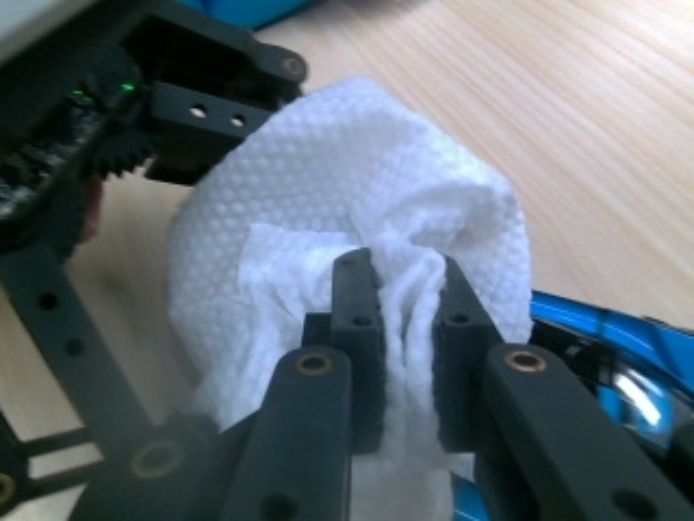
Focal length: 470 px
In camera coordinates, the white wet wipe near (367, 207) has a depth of 98 mm.
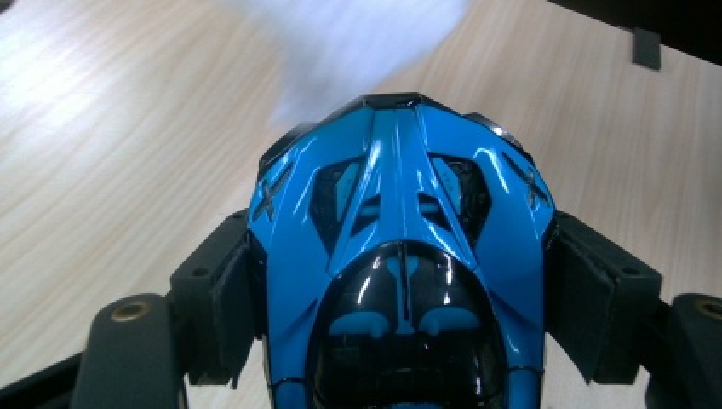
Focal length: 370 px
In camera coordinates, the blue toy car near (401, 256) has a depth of 69 mm.
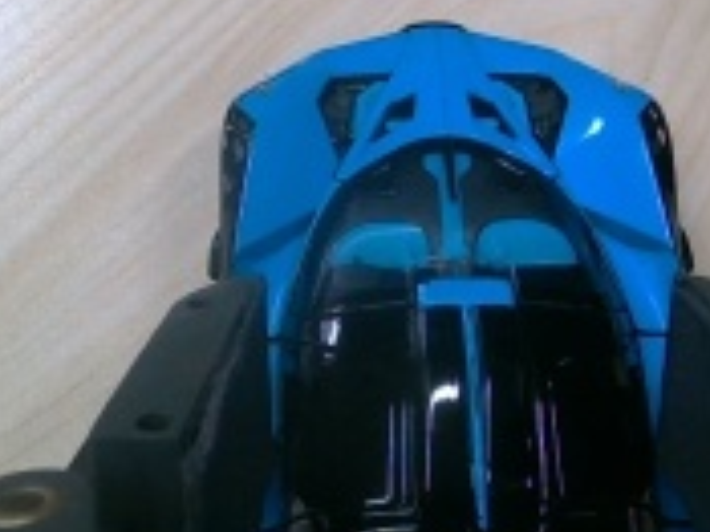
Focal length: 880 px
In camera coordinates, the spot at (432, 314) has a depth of 93 mm.
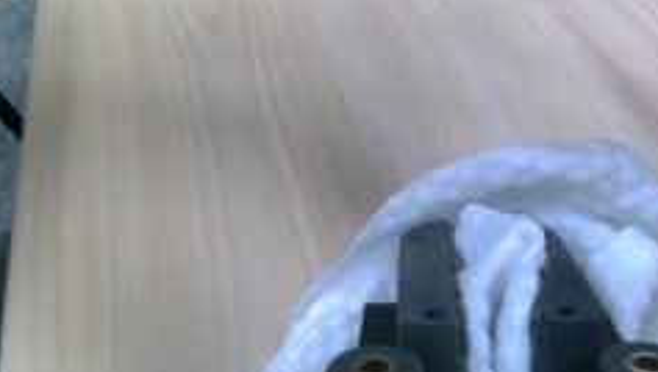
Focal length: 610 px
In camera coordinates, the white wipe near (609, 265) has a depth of 78 mm.
